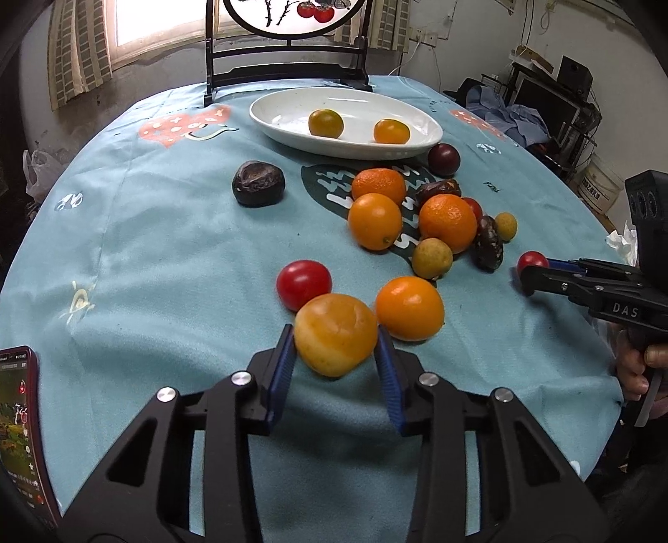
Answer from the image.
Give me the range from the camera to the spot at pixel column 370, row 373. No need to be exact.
The spot at pixel column 370, row 373 lies at roughly 12 cm from the camera.
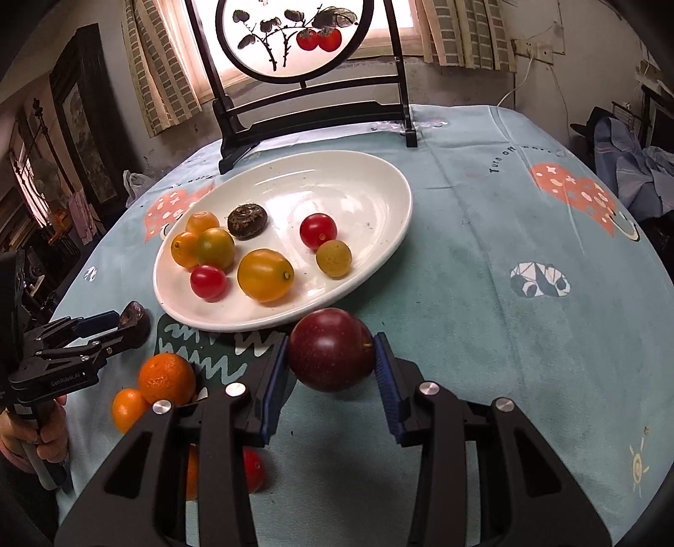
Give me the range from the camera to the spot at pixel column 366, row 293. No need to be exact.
The spot at pixel column 366, row 293 lies at roughly 18 cm from the camera.
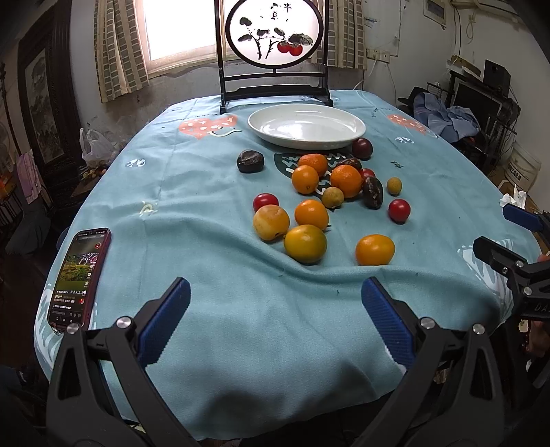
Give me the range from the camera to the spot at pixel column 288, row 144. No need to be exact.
The spot at pixel column 288, row 144 lies at roughly 35 cm from the camera.
